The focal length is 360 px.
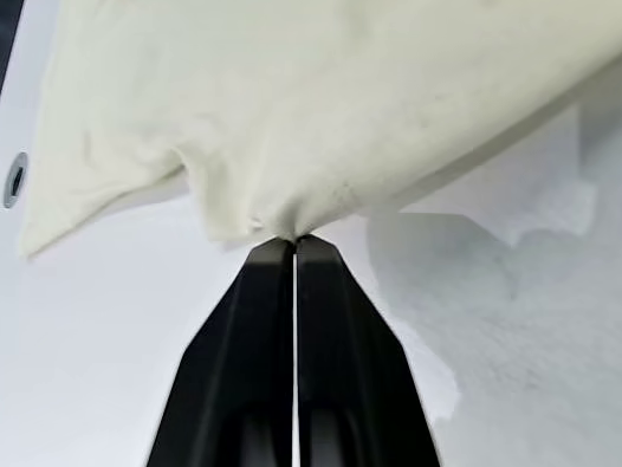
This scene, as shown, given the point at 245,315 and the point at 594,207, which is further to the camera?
the point at 594,207

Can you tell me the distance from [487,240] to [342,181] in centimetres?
4.7

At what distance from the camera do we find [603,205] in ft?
0.309

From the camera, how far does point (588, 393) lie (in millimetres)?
87

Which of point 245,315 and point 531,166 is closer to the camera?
point 245,315

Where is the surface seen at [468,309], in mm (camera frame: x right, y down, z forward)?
(47, 22, 105)

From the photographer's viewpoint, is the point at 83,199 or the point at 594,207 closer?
the point at 594,207

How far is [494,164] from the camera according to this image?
104 mm

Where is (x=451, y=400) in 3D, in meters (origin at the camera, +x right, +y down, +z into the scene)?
(0.041, 0.049, 0.103)

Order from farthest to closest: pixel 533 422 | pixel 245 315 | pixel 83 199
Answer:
pixel 83 199, pixel 533 422, pixel 245 315

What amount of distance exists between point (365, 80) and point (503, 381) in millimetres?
103

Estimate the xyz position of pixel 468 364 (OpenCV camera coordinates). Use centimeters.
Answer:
(4.6, 3.8, 10.3)

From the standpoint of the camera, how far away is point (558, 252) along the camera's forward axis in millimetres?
97

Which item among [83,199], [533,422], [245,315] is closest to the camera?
[245,315]

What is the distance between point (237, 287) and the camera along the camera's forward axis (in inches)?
2.86

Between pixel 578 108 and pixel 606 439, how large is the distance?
0.086 meters

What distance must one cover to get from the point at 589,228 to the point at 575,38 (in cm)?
5.5

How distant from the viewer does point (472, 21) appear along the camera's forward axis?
4.53 inches

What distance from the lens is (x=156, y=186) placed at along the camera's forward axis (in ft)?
0.680

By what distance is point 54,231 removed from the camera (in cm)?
29.5

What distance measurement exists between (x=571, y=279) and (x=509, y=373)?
1.20 inches

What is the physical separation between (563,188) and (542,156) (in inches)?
0.42

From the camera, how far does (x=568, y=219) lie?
0.320 feet
